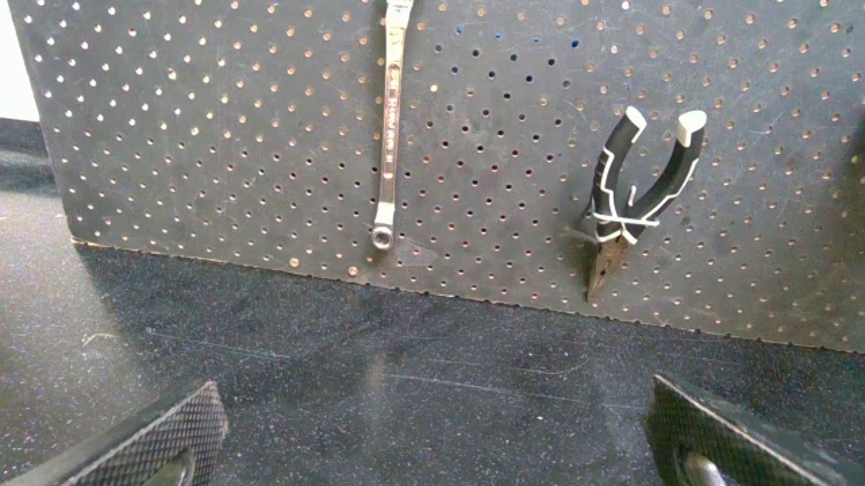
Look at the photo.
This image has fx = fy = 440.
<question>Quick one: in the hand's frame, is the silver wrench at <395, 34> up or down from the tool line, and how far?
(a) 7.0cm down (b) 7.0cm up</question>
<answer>(b) 7.0cm up</answer>
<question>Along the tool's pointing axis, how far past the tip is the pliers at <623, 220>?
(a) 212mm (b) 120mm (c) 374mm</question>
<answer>(a) 212mm</answer>
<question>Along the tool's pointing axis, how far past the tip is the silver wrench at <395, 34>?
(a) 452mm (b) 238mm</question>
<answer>(b) 238mm</answer>
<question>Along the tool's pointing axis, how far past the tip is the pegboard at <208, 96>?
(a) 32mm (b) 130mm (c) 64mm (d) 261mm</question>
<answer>(d) 261mm</answer>
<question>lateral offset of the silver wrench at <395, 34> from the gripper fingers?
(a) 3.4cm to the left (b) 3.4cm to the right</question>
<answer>(a) 3.4cm to the left</answer>
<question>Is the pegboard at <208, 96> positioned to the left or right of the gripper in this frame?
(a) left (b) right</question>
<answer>(a) left</answer>
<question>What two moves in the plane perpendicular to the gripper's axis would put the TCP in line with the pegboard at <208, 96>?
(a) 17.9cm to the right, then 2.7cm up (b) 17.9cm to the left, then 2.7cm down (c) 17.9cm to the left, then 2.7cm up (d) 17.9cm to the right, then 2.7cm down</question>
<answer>(c) 17.9cm to the left, then 2.7cm up</answer>
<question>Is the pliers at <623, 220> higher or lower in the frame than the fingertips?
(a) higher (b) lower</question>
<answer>(a) higher</answer>
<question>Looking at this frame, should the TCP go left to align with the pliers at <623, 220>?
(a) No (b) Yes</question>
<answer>(a) No</answer>
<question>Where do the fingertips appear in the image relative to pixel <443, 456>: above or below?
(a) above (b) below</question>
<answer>(a) above</answer>
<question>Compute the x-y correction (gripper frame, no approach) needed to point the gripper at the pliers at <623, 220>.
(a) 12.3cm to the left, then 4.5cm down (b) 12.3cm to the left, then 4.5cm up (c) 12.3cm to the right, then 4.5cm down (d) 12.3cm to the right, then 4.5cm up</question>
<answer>(c) 12.3cm to the right, then 4.5cm down</answer>
